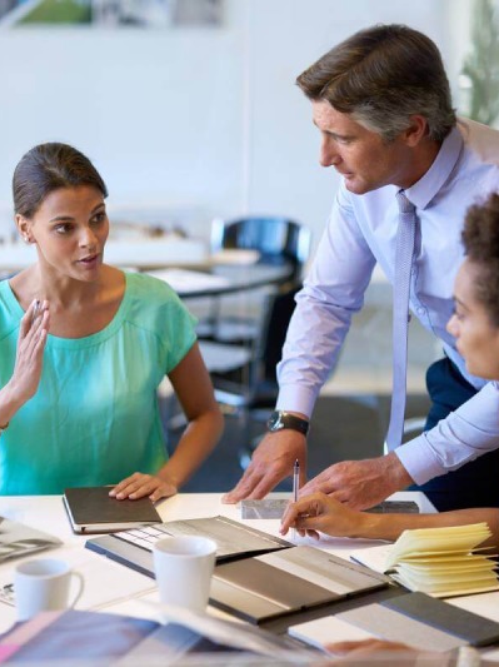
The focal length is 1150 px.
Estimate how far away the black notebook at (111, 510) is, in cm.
191.7
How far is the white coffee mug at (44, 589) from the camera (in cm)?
131.1
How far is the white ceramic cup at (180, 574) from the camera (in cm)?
139.7
